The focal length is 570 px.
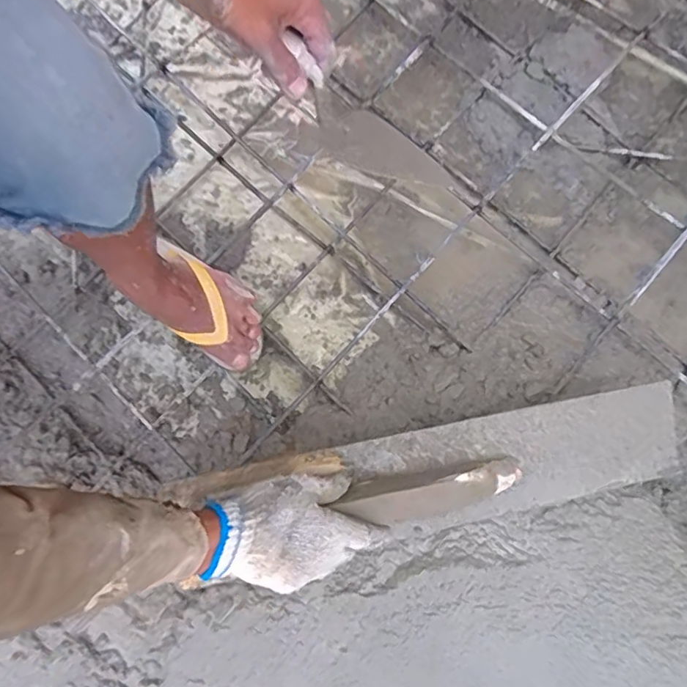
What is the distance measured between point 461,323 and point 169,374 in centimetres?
43.2

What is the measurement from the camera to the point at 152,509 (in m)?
0.435

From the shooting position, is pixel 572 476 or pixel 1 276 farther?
pixel 1 276

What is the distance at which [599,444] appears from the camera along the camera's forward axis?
621 mm

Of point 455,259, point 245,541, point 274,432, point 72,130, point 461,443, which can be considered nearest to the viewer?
point 72,130

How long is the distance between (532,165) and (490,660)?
712mm

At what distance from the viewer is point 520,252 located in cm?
84.6

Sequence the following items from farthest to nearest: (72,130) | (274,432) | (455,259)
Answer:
(455,259) > (274,432) > (72,130)

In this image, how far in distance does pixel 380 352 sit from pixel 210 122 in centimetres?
46.1

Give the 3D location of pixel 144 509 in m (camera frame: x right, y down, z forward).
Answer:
(-0.150, 0.128, 0.431)

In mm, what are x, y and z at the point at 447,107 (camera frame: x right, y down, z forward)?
(169, -373, 931)

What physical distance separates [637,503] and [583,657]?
0.193 meters

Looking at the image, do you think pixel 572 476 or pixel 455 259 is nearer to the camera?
pixel 572 476

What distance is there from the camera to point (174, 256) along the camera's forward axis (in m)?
0.788

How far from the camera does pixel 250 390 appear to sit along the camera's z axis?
82.5 centimetres

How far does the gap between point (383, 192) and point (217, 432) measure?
0.438 m

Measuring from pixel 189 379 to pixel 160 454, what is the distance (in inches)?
4.48

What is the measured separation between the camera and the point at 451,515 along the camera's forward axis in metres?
0.603

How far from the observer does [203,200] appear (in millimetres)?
912

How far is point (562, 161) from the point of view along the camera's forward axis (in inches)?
34.60

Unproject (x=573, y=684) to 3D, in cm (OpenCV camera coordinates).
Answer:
(26.4, 39.1, 59.7)

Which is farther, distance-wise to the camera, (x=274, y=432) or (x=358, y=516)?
(x=274, y=432)

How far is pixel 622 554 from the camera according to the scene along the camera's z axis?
0.632 m
